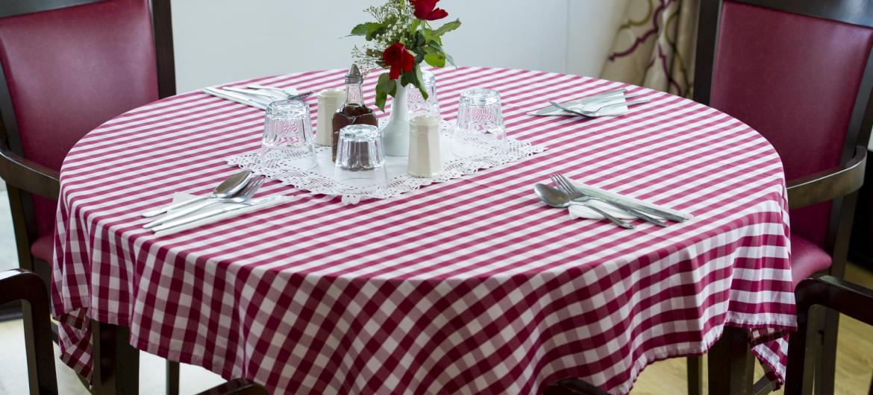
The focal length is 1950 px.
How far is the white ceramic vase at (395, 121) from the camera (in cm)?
326.9
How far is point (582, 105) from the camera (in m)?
3.513
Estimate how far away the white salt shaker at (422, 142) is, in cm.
316.4
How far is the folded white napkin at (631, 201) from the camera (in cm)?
301.8
